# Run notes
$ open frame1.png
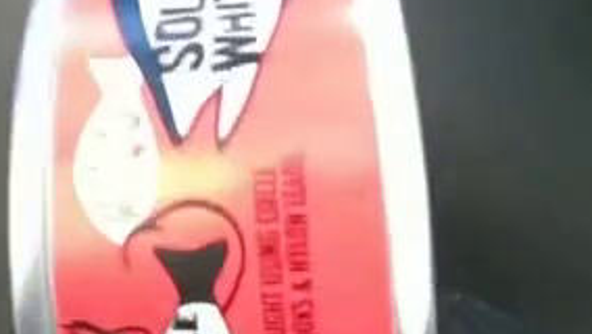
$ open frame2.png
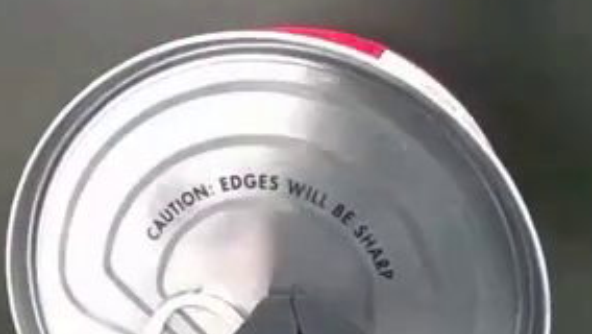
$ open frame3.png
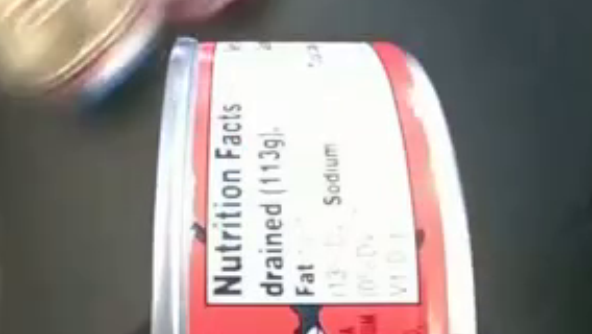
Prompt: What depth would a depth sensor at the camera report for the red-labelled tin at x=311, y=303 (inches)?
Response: Around 2.8 inches.

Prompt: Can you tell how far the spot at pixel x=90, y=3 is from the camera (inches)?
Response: Close to 15.2 inches.

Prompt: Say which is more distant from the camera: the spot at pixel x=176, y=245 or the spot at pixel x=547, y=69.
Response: I think the spot at pixel x=547, y=69.

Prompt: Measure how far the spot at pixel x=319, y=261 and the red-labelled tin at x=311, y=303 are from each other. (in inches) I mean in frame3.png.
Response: Straight line: 0.2 inches.

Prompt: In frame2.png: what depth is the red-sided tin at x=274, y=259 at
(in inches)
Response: The depth is 4.4 inches.

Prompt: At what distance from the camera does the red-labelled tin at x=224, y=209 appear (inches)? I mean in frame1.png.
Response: About 2.6 inches from the camera.

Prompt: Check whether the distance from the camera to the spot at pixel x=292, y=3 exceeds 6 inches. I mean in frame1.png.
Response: Nope

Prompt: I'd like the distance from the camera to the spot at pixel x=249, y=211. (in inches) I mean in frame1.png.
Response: Estimated at 2.6 inches.

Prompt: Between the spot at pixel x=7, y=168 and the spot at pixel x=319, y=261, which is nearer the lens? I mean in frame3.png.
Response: The spot at pixel x=319, y=261 is closer to the camera.

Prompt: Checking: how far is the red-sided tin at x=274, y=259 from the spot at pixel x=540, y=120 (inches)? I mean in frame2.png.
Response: approx 2.0 inches

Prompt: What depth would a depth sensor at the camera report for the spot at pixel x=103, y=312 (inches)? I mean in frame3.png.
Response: 14.3 inches from the camera.

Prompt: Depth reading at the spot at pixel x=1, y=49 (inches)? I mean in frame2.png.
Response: It's roughly 5.0 inches from the lens.

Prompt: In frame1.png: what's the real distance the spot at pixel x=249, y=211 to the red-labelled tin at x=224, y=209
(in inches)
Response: Best guess: 0.1 inches.

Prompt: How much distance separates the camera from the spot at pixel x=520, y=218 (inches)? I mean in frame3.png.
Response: The camera is 13.6 inches from the spot at pixel x=520, y=218.

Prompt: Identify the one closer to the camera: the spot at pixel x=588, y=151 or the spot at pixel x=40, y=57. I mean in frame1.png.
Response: The nearer one is the spot at pixel x=40, y=57.

